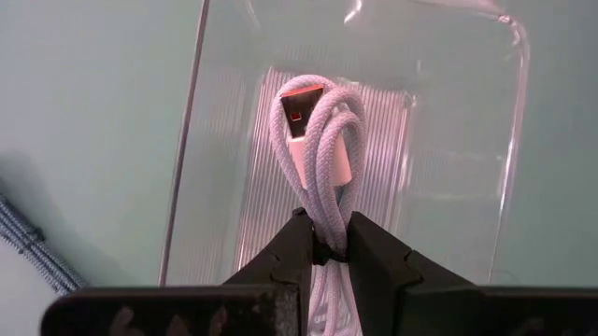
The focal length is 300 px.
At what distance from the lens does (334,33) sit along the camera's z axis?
237mm

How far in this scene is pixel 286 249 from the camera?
0.244 ft

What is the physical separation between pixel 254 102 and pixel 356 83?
81 millimetres

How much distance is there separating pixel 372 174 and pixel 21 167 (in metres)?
0.277

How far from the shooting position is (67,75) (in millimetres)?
235

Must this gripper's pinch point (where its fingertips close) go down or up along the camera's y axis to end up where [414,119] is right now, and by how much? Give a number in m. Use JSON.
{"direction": "up", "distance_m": 0.060}

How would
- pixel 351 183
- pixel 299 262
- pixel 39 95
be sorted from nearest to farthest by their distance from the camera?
pixel 299 262
pixel 351 183
pixel 39 95

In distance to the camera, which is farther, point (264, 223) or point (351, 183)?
point (264, 223)

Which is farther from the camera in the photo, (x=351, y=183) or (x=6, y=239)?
(x=6, y=239)

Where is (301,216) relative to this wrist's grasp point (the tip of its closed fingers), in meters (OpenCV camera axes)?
(-0.010, -0.004, -0.010)

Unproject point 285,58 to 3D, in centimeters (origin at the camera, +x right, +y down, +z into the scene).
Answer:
(-1.3, -8.8, 23.7)

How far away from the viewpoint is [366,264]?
3.06 inches

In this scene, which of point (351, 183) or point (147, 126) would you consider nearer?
point (351, 183)

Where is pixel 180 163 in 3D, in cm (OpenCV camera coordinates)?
(-9.5, -0.6, 23.8)

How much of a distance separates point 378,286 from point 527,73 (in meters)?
0.259

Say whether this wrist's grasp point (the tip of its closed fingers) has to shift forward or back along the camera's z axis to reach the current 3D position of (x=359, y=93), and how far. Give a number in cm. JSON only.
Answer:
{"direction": "forward", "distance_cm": 12.9}

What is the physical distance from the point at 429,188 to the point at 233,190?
0.156m

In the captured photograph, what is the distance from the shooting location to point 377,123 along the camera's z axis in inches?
9.41

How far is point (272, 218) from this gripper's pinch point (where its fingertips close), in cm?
13.6

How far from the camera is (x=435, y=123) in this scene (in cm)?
24.0

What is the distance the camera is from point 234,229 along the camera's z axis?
0.788 ft

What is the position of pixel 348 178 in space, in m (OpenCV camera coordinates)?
(0.014, 0.002, 0.091)

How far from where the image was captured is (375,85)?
238 mm

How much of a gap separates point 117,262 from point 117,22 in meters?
0.190

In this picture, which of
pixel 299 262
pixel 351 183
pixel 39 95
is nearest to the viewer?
pixel 299 262

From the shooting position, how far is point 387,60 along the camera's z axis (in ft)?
0.781

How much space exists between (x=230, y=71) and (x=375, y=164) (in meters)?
0.136
